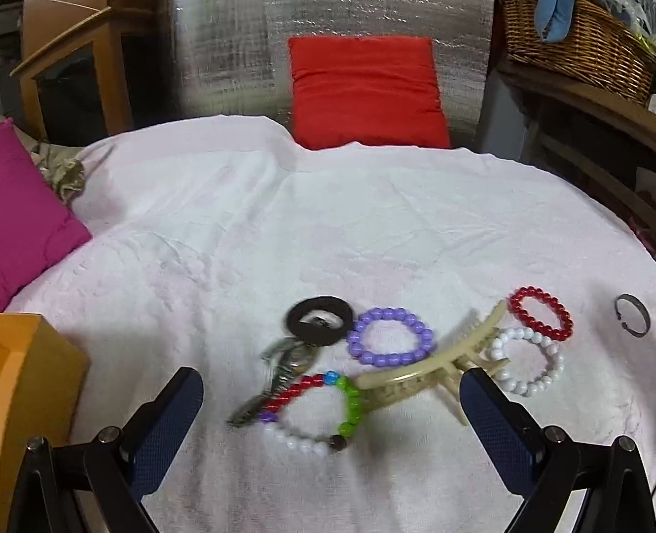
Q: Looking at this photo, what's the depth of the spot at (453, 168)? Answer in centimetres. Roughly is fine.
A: Roughly 49 cm from the viewpoint.
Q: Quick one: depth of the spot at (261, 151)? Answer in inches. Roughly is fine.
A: Somewhere near 18 in.
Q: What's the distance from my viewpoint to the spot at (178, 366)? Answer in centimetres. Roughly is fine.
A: Looks like 20 cm.
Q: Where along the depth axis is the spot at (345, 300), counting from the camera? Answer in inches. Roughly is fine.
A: 9 in from the camera.
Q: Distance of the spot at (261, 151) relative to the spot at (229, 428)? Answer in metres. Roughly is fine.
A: Roughly 0.41 m in a straight line.
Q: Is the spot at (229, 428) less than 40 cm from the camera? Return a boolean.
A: true
